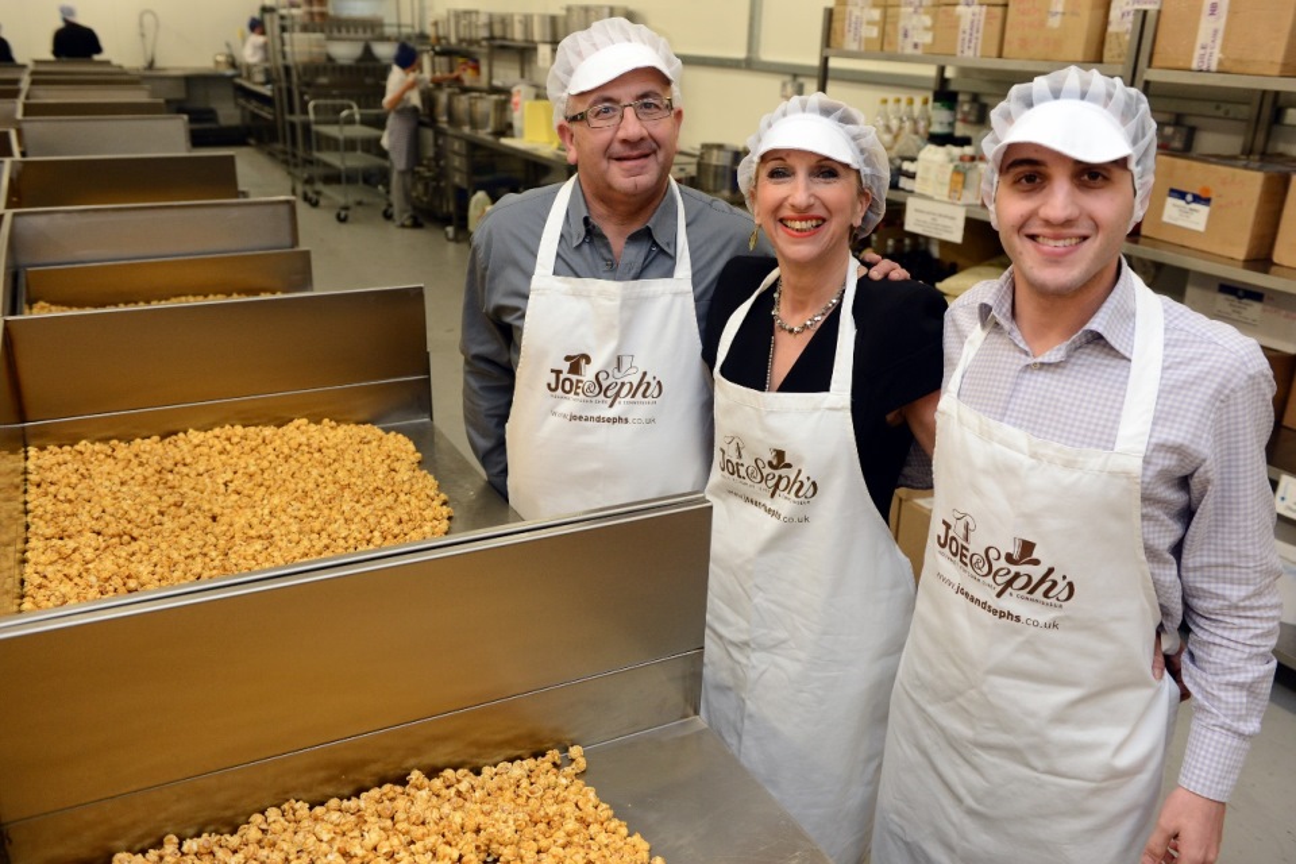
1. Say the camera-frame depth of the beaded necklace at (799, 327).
184.6 cm.
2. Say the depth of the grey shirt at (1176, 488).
153.8 cm.
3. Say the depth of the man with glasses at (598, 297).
200.1 cm.
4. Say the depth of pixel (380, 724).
158.3 cm.
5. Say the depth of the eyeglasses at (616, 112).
196.0 cm.
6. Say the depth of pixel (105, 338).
228.4 cm.
